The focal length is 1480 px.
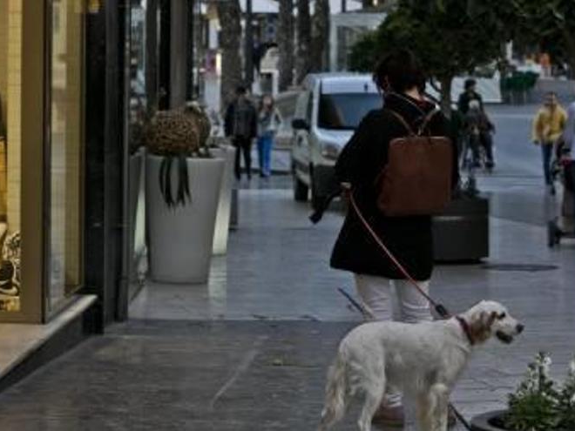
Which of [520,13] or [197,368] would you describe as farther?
[197,368]

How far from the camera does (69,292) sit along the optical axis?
1011 cm

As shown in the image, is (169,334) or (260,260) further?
(260,260)

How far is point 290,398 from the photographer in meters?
8.00

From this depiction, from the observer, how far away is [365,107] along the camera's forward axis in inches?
926

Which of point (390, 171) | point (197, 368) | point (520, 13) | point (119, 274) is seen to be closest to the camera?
point (520, 13)

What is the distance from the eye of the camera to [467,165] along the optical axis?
29306 millimetres

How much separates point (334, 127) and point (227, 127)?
7620 mm

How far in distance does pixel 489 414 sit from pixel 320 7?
3849 centimetres

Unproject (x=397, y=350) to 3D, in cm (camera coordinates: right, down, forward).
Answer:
(49, 61, 663)

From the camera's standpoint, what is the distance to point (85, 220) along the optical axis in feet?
33.5

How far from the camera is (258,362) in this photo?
30.0ft

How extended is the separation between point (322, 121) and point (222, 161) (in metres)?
10.8

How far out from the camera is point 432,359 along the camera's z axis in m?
6.63

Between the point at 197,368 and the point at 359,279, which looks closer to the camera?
the point at 359,279

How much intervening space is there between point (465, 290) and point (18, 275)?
4806mm

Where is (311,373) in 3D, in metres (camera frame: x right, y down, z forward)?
(0.14, 0.94, 8.75)

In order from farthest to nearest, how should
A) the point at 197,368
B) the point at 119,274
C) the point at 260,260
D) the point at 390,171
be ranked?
1. the point at 260,260
2. the point at 119,274
3. the point at 197,368
4. the point at 390,171

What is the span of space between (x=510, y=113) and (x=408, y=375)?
50.7m

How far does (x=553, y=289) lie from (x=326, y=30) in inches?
1328

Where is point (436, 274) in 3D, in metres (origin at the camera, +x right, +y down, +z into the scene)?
(1.41, 0.56, 13.99)

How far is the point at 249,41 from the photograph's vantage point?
57.2m

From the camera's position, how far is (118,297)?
10599 mm
